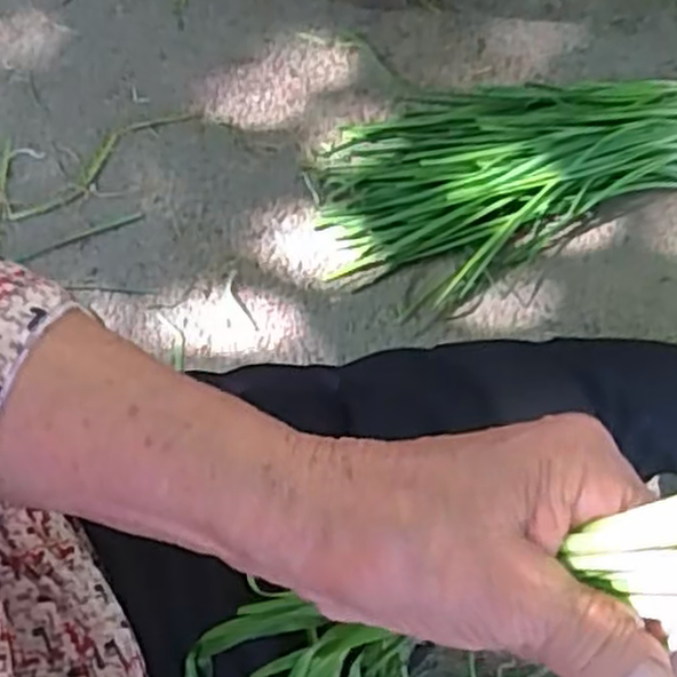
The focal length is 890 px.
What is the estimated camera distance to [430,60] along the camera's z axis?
3.139 ft

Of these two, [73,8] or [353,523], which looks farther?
[73,8]

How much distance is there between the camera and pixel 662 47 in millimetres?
962

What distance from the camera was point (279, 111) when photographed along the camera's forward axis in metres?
0.932

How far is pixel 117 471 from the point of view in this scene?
24.4 cm

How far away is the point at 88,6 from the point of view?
97.4 centimetres

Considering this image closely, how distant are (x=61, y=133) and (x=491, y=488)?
0.796 metres

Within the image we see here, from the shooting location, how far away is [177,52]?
0.957 meters

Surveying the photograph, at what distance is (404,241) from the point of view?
0.871 m

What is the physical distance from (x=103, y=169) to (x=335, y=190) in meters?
0.234

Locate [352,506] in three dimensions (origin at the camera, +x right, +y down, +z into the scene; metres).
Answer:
(0.003, 0.043, 0.223)

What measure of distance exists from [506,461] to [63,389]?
0.404 ft

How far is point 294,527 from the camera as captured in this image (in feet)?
0.739

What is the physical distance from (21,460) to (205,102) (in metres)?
0.735

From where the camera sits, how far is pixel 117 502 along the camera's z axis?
253mm

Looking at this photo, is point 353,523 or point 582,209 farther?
point 582,209

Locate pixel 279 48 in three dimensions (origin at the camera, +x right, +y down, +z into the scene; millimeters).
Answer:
(-63, -303, 957)

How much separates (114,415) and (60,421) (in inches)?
0.62

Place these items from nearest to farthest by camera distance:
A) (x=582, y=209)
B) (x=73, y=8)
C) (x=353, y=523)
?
(x=353, y=523)
(x=582, y=209)
(x=73, y=8)

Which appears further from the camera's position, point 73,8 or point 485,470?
point 73,8

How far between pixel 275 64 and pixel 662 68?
1.324ft

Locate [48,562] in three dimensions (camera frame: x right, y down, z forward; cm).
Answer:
(-10.7, 8.3, 32.1)

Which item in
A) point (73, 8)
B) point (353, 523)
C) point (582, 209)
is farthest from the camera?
point (73, 8)
